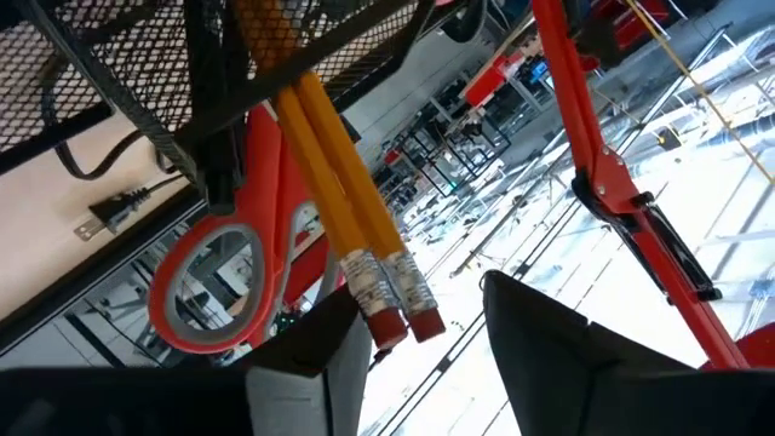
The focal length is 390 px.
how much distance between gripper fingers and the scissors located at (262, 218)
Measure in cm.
6.0cm from the fingertips.
